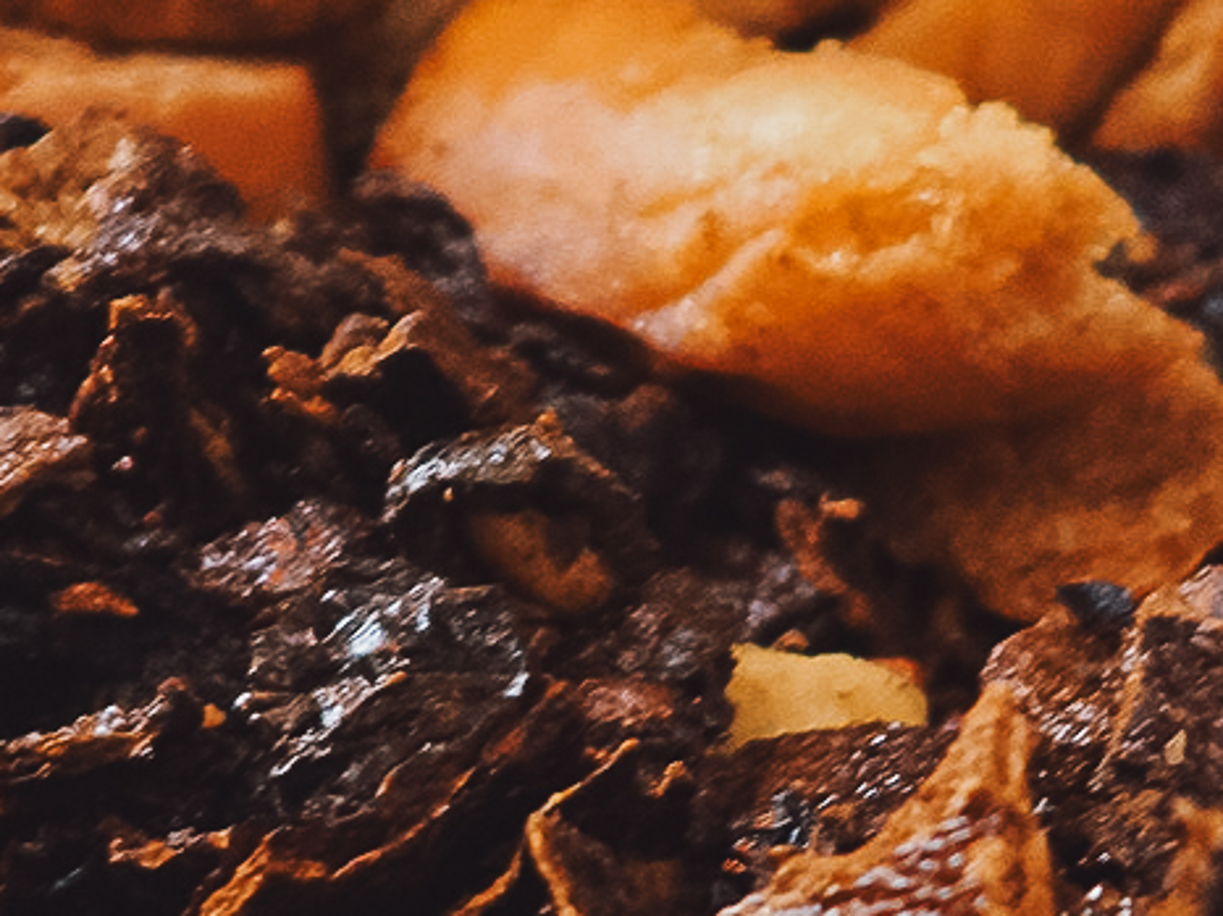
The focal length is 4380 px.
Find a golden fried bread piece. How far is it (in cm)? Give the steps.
Pixel: (767, 203)
Edge pixels: (418, 72), (1184, 337)
Span in pixels = sqrt((1184 - 418)**2 + (337 - 72)**2) = 811 px
Actual span ~ 7.5 cm
Distance from the camera = focal length * actual span / span in pixels = 4380 * 7.5 / 811 = 40.5 cm
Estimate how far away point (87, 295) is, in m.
0.39
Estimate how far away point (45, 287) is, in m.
0.39
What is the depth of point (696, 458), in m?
0.40
